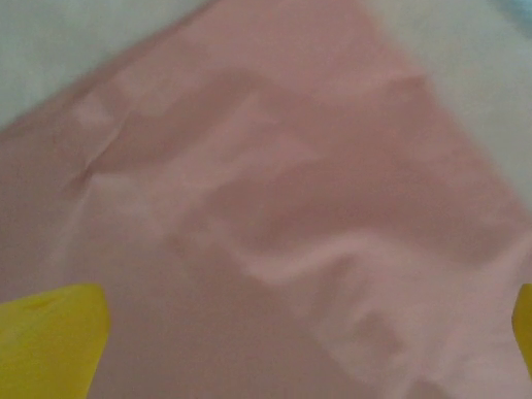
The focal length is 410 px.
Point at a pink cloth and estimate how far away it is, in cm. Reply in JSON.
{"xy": [291, 226], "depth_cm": 24.4}
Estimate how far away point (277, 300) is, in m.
0.235
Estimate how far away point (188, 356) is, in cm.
21.2
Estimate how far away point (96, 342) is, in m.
0.089
